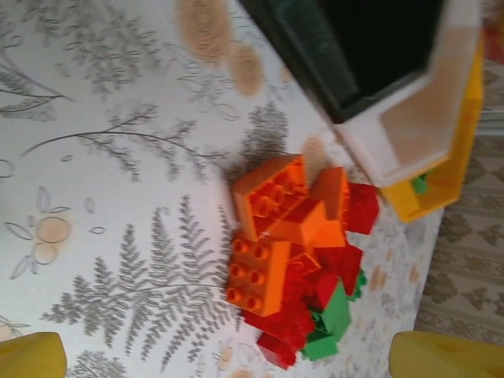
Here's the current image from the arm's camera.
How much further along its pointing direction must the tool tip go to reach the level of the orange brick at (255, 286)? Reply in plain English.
Ignoring sideways offset, the orange brick at (255, 286) is ahead of the fingertips along the gripper's pointing direction by 10.9 cm.

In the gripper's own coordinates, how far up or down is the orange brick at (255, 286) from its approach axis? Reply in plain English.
The TCP, moving up or down in the gripper frame to center on the orange brick at (255, 286), needs to go 6.3 cm down.

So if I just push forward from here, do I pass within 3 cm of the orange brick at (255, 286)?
no

